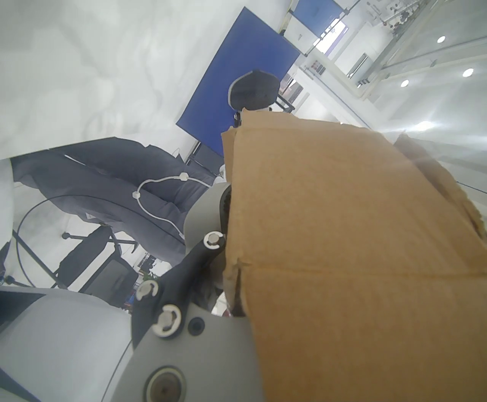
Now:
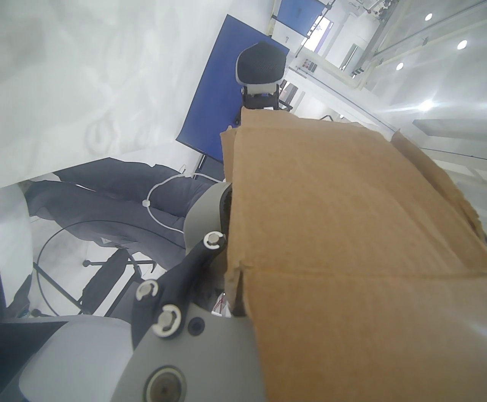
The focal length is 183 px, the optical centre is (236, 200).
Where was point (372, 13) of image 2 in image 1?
[387, 25]
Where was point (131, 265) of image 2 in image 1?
[112, 243]
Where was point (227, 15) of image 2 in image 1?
[244, 7]
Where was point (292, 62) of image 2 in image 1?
[301, 61]
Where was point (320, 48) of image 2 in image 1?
[331, 51]
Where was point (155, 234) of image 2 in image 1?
[141, 217]
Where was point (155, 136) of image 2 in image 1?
[153, 120]
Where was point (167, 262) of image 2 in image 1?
[150, 245]
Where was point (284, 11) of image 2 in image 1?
[301, 9]
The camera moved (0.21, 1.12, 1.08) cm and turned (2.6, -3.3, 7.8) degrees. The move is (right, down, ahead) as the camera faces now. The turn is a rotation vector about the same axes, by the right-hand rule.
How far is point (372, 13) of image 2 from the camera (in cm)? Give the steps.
Match in image 1: (387, 25)
Lens distortion: too large to triangulate
Depth ≈ 433.0 cm
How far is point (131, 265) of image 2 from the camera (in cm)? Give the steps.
Match in image 1: (112, 243)
Lens distortion: small
Corrected for the turn = (112, 243) rotated by (-2.6, 3.3, -7.8) degrees = (133, 266)
Shift in x = 133 - 131 = 2 px, too small to triangulate
Depth ≈ 158.8 cm
